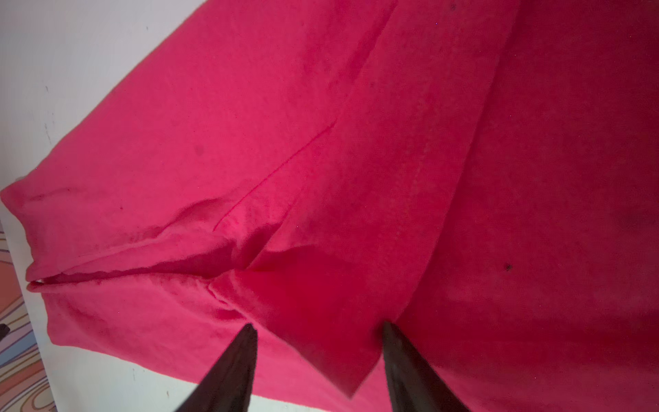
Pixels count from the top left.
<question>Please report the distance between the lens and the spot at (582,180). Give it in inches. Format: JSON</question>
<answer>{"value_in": 3.0}</answer>
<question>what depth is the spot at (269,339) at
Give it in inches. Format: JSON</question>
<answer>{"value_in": 5.5}</answer>
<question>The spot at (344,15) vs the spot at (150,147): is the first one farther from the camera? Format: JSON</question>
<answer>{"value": false}</answer>
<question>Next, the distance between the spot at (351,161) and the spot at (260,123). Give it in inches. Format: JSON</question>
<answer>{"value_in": 2.3}</answer>
